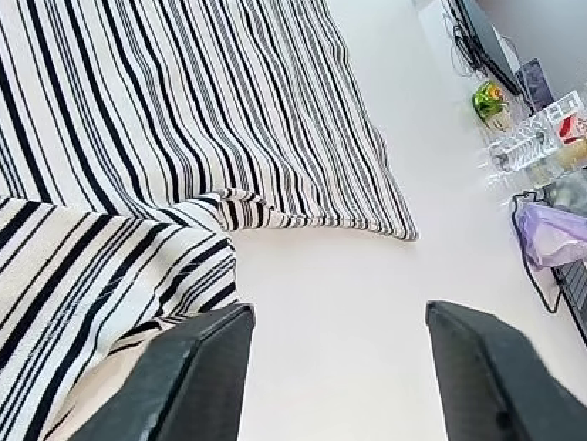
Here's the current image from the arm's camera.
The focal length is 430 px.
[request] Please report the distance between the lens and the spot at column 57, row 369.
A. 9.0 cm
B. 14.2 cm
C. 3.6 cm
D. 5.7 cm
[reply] B
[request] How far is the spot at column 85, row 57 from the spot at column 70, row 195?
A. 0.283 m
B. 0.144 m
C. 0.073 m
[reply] C
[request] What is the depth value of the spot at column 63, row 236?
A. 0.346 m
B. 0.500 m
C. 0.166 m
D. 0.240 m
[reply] C
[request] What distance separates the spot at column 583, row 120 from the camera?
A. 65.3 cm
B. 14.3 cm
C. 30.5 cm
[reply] A
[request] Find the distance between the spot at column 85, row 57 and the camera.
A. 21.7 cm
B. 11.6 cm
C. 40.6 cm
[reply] A
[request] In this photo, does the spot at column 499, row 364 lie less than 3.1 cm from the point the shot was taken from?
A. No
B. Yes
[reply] A
